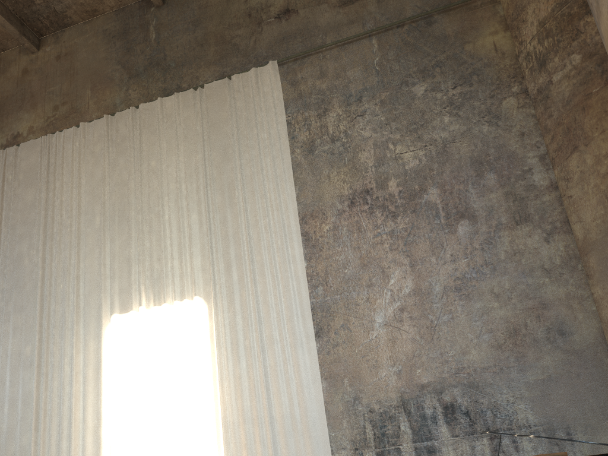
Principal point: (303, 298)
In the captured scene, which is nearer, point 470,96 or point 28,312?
point 470,96

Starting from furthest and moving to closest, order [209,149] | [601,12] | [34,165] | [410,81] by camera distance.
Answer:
[34,165] > [209,149] > [410,81] > [601,12]

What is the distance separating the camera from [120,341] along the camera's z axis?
8966 mm

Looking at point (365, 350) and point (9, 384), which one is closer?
point (365, 350)

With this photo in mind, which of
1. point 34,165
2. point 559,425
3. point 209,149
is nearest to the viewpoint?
point 559,425

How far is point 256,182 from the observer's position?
9024mm

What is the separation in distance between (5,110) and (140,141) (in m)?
4.04

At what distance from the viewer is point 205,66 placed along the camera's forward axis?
10.3m

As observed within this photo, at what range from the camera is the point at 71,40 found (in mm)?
11644

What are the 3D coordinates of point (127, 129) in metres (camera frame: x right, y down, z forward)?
(-3.46, -3.31, 10.23)

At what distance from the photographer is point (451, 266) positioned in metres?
7.85

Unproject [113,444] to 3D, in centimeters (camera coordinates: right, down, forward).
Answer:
(-306, 235, 840)

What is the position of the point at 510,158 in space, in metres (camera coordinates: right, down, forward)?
(3.19, -2.15, 8.04)

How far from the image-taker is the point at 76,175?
10302mm

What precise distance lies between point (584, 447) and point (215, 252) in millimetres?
6197

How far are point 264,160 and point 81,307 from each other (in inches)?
166

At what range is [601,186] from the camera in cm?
700

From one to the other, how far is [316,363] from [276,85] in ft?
16.9

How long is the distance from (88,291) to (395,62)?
679cm

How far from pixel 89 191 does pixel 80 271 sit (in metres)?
1.61

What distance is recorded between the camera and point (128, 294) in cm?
917

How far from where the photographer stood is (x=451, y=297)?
7.73 metres
